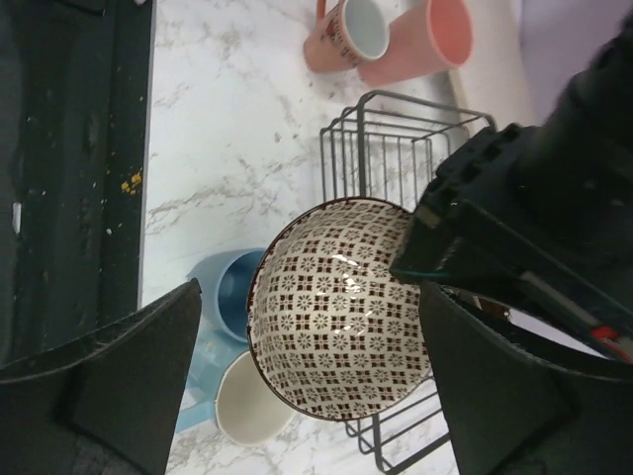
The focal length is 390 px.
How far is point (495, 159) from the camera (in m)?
0.158
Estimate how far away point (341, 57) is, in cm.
41.9
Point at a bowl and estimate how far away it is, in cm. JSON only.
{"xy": [337, 341], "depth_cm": 23.8}
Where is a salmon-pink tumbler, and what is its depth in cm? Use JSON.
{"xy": [429, 37], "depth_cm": 40.9}
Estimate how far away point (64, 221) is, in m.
0.322
